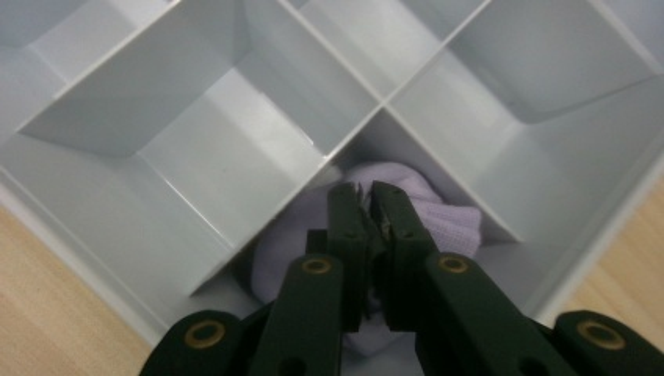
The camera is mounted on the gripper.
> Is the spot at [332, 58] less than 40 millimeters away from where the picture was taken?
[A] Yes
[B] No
[B] No
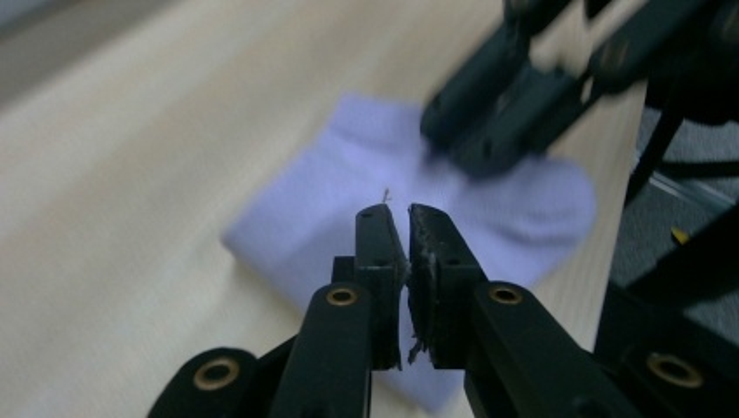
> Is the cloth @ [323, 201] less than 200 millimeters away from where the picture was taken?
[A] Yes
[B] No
[A] Yes
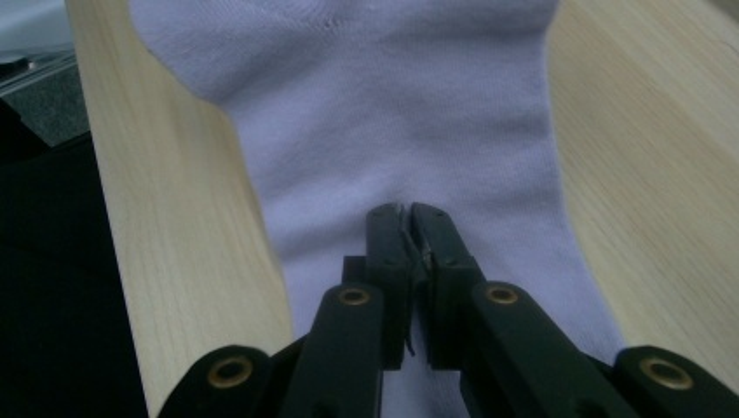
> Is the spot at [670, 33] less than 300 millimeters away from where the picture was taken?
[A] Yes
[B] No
[A] Yes
